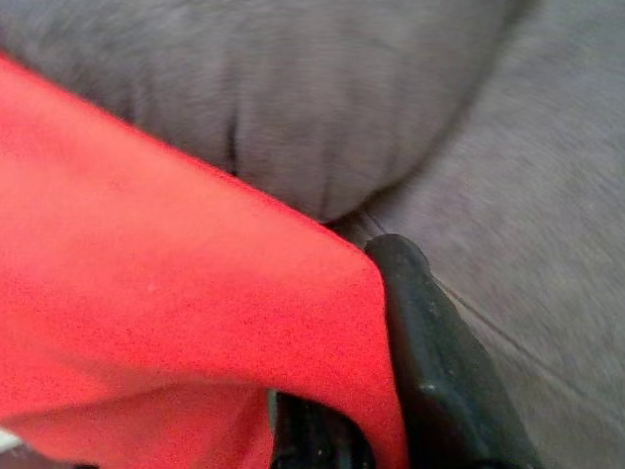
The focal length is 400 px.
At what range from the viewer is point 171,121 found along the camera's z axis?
0.10 meters

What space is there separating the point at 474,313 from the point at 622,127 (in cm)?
8.5

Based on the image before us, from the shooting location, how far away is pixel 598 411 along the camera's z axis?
4.99 inches

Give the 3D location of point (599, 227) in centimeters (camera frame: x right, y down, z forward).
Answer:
(9.6, -0.2, 13.1)

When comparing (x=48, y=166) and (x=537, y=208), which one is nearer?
(x=48, y=166)

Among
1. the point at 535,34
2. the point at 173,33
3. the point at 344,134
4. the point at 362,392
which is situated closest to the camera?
the point at 362,392

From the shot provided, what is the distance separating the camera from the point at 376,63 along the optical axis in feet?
0.38

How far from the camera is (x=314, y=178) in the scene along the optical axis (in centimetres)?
12.0

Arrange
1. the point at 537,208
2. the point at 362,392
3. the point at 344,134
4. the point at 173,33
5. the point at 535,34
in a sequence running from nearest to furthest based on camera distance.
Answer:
the point at 362,392, the point at 173,33, the point at 344,134, the point at 537,208, the point at 535,34

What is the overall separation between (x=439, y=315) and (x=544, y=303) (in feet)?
0.30

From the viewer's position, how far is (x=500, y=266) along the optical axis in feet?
0.46

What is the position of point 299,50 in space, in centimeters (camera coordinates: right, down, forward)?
(-0.4, -4.8, 10.3)

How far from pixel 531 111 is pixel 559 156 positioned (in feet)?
0.08

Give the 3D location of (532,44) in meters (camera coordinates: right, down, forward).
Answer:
(0.098, -0.085, 0.174)

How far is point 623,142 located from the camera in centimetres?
13.8

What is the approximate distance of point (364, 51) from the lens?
11.2 cm

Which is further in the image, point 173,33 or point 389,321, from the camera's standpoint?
point 173,33

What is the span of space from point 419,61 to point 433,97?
18 millimetres

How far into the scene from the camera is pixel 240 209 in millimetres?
64

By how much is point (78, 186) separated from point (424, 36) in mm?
110

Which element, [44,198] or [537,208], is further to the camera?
[537,208]

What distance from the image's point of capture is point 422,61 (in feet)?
0.42

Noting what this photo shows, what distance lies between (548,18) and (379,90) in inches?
4.76
